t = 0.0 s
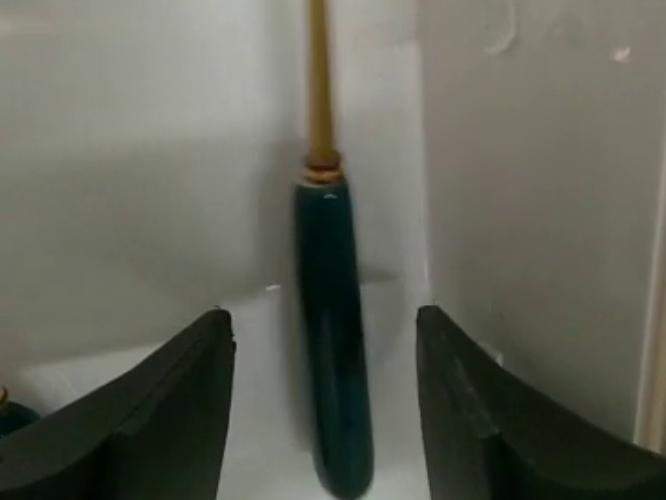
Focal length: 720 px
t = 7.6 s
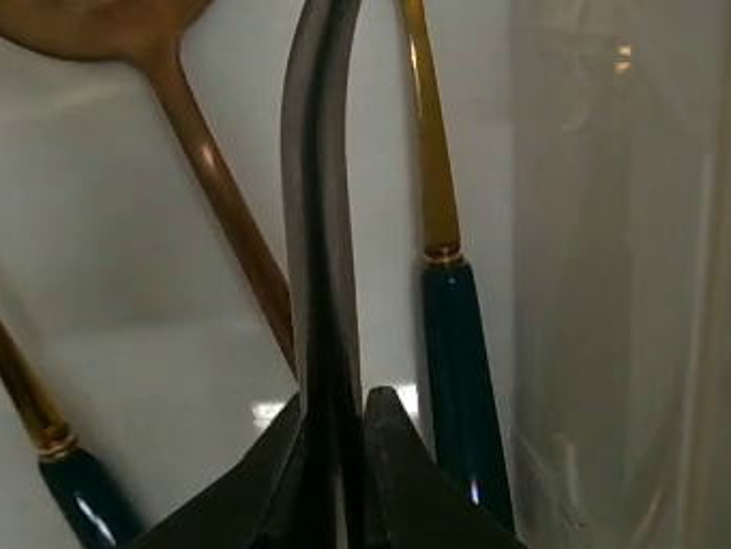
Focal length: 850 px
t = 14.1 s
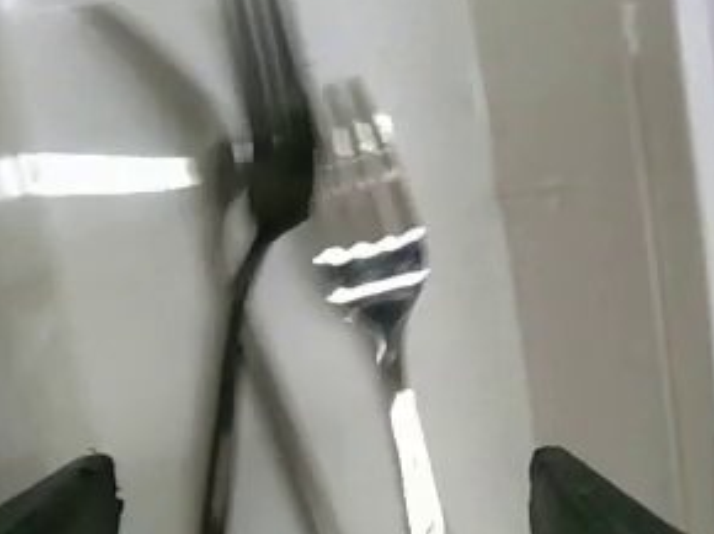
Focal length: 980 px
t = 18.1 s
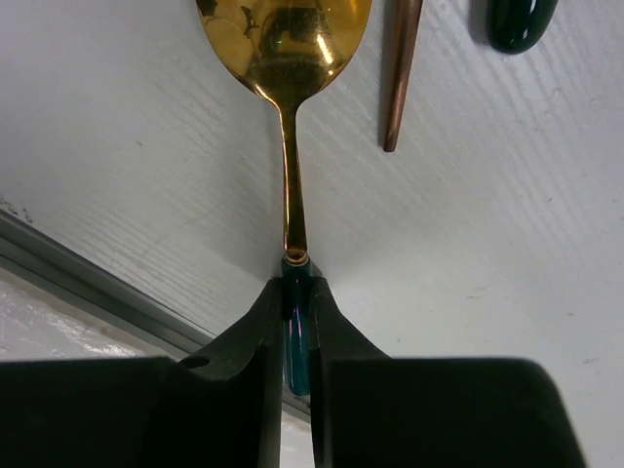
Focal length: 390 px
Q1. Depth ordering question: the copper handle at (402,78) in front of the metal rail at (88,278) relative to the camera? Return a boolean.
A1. true

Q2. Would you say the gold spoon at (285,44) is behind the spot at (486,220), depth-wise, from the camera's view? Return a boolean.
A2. false

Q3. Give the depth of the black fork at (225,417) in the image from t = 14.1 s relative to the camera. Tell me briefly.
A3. Looks like 255 mm.

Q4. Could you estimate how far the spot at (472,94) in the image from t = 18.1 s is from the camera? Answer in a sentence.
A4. The spot at (472,94) in the image from t = 18.1 s sits about 109 mm away.

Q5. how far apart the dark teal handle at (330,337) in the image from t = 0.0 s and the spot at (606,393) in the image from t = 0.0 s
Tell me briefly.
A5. Around 64 mm, point to point.

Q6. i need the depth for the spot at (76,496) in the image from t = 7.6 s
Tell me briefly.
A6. 168 mm.

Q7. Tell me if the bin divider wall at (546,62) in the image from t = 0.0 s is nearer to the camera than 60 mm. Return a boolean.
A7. false

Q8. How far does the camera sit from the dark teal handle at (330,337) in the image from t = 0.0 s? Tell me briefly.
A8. Close to 155 mm.

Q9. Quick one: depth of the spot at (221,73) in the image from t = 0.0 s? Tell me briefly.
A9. 134 mm or so.

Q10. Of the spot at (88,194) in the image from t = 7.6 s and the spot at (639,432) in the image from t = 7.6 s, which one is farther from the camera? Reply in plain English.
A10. The spot at (88,194) in the image from t = 7.6 s, by depth.

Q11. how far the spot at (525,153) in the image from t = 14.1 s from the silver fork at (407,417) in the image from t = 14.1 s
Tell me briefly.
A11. Looks like 78 mm.

